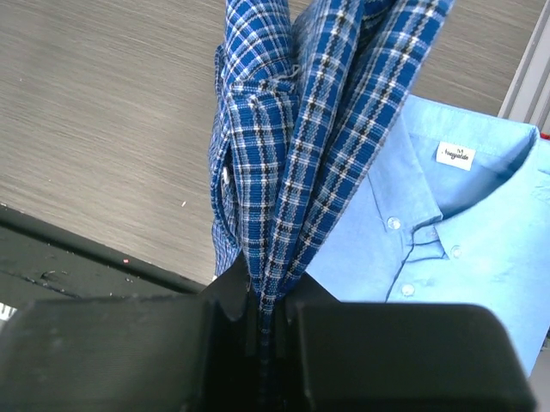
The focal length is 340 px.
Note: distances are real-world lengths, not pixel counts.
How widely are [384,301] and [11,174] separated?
20.37 inches

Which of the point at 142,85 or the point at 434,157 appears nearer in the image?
the point at 434,157

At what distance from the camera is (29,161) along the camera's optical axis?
0.47m

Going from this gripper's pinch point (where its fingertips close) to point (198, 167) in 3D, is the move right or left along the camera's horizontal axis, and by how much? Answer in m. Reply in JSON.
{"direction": "left", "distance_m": 0.104}

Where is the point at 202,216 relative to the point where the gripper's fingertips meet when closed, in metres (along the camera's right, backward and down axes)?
(-0.099, -0.317, -0.003)

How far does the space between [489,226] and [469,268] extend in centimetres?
4.7

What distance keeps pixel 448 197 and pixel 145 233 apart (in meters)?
0.38

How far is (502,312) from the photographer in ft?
1.06

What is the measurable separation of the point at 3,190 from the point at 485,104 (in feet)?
2.23

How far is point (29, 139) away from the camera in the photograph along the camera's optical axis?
0.47m

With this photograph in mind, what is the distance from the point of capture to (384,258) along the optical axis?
12.73 inches

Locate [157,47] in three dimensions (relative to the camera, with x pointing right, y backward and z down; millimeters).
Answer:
(-162, -457, -216)

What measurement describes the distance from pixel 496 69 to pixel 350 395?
1.798ft

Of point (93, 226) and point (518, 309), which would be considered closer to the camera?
point (518, 309)

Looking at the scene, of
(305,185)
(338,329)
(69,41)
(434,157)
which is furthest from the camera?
(69,41)

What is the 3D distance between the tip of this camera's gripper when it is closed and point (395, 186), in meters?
0.20

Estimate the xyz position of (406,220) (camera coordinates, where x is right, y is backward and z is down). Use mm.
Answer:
(120, -310, 13)

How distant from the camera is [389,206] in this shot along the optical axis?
0.31 metres

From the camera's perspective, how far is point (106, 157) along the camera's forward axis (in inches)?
18.32

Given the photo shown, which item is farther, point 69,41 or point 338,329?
point 69,41

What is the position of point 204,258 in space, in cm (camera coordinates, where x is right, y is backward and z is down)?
(-10.1, -47.0, 7.4)

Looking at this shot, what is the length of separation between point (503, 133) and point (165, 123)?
0.39 m

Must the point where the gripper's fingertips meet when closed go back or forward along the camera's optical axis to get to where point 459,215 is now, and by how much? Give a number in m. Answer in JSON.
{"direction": "forward", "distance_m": 0.141}

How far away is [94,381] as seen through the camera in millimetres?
30

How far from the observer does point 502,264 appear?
1.058 feet

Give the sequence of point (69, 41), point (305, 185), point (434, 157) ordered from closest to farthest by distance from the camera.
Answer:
point (305, 185), point (434, 157), point (69, 41)

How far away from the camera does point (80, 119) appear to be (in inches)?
18.25
